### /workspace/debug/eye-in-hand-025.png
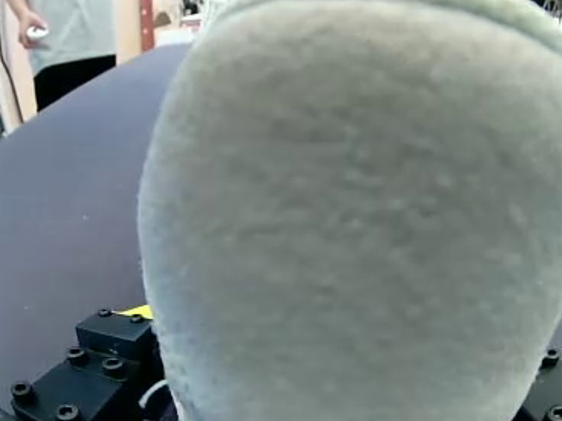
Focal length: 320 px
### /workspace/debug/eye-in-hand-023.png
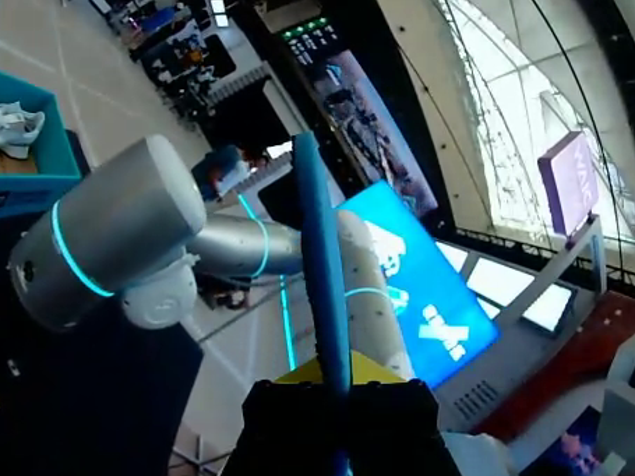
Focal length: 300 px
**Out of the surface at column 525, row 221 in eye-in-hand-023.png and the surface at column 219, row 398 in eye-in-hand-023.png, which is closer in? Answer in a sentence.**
Of the surface at column 525, row 221 in eye-in-hand-023.png and the surface at column 219, row 398 in eye-in-hand-023.png, the camera is closer to the surface at column 219, row 398 in eye-in-hand-023.png.

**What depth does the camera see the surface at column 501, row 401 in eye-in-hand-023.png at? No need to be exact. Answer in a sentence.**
The distance from the camera to the surface at column 501, row 401 in eye-in-hand-023.png is 1843 millimeters.

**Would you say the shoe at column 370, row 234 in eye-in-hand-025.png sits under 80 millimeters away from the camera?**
yes

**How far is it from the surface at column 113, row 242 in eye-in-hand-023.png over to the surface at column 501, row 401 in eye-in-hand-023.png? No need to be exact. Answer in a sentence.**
The real-world distance between the surface at column 113, row 242 in eye-in-hand-023.png and the surface at column 501, row 401 in eye-in-hand-023.png is approximately 2728 millimeters.

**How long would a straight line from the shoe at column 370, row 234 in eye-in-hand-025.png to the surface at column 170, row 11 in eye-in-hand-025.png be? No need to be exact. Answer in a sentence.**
The estimated distance from the surface at column 170, row 11 in eye-in-hand-025.png to the shoe at column 370, row 234 in eye-in-hand-025.png is 4870 millimeters.

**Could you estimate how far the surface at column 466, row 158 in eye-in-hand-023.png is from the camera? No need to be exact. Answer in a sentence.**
The distance from the camera to the surface at column 466, row 158 in eye-in-hand-023.png is 5362 millimeters.

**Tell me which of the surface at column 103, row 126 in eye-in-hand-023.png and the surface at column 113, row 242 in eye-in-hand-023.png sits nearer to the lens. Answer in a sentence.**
Depth-wise, of the surface at column 103, row 126 in eye-in-hand-023.png and the surface at column 113, row 242 in eye-in-hand-023.png, the nearer is the surface at column 113, row 242 in eye-in-hand-023.png.

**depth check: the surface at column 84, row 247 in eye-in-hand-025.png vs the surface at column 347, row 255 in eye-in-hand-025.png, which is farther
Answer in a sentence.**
Of the surface at column 84, row 247 in eye-in-hand-025.png and the surface at column 347, row 255 in eye-in-hand-025.png, the one with the larger depth is the surface at column 84, row 247 in eye-in-hand-025.png.

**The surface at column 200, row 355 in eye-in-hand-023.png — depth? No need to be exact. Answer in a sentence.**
The distance between the camera and the surface at column 200, row 355 in eye-in-hand-023.png comes out to 933 millimeters.

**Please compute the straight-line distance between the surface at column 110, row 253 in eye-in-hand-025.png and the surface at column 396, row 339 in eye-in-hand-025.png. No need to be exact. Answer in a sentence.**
A straight line from the surface at column 110, row 253 in eye-in-hand-025.png to the surface at column 396, row 339 in eye-in-hand-025.png would be 169 millimeters long.

